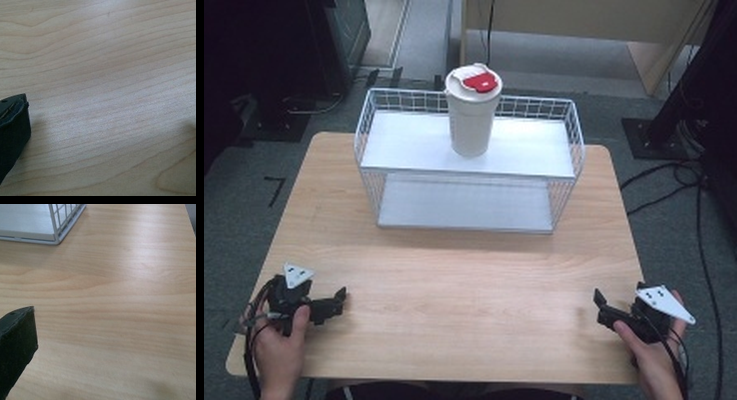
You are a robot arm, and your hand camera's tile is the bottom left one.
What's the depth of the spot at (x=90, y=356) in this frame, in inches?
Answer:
approx. 5.5 in
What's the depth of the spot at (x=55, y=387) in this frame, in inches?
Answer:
approx. 4.9 in
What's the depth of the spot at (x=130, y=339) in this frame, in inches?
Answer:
approx. 5.8 in
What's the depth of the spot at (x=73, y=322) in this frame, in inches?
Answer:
approx. 6.4 in
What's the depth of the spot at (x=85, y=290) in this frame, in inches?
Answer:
approx. 7.4 in
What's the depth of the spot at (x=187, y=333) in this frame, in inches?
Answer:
approx. 5.8 in
